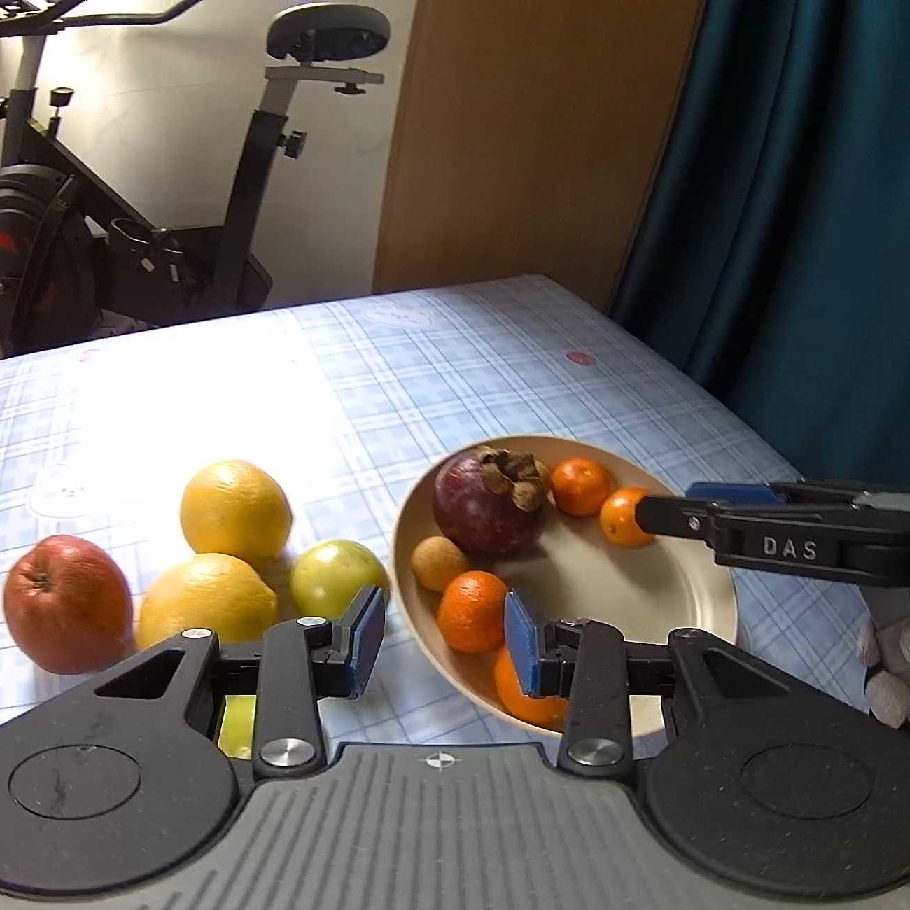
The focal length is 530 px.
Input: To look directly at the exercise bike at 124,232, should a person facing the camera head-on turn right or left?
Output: Right.
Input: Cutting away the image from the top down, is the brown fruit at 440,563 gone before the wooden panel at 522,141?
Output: No.
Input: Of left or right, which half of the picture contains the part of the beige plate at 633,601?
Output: Right.
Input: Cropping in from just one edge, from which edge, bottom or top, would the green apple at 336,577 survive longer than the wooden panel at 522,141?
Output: Top.
